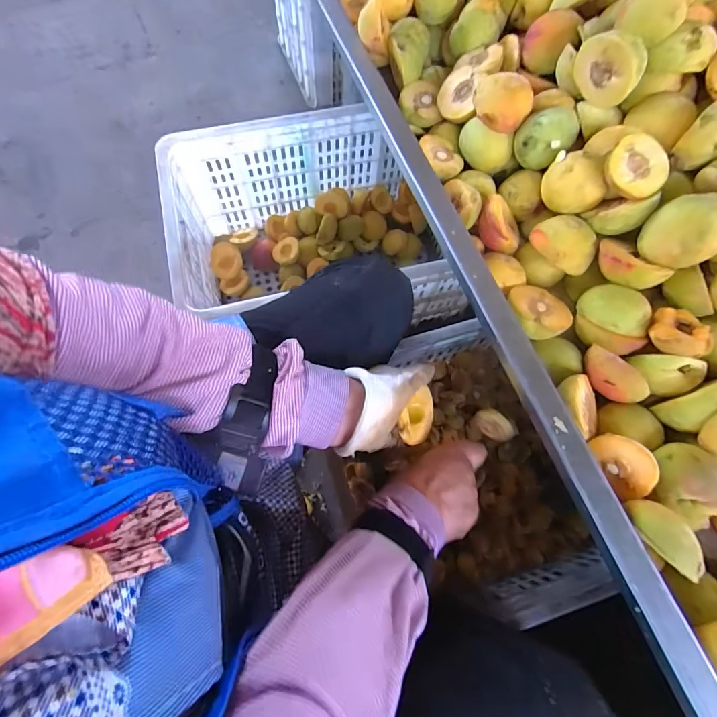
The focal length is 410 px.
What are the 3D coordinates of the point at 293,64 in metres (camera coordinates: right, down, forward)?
(-0.189, -0.845, 1.129)

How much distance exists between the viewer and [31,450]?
0.151 metres

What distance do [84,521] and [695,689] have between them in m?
0.399

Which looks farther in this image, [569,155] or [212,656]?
[569,155]

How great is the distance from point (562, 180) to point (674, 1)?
16.9 cm

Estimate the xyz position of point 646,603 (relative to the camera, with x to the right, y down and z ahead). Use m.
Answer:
(0.207, 0.177, 0.309)

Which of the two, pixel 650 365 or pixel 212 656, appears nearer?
pixel 212 656

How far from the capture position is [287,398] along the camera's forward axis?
0.300 metres

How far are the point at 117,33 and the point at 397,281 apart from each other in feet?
4.430

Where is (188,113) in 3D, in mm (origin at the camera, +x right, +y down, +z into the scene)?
(-459, -660, 1052)

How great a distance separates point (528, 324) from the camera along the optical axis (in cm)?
39.9

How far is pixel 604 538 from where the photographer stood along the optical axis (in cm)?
32.4

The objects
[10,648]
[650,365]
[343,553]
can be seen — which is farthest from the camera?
[650,365]

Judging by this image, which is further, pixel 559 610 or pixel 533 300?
pixel 559 610

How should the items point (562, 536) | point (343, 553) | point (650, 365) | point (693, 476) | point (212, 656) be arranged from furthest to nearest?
point (562, 536) > point (650, 365) > point (693, 476) > point (343, 553) > point (212, 656)

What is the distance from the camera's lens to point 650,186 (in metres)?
0.379

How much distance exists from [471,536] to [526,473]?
0.423 ft

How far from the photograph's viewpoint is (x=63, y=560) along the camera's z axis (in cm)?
13.6

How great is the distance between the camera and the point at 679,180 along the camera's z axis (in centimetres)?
40.8

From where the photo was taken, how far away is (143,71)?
1133mm

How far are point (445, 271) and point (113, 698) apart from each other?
1.969 feet

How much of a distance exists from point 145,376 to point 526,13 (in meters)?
0.611

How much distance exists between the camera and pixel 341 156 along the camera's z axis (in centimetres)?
80.0
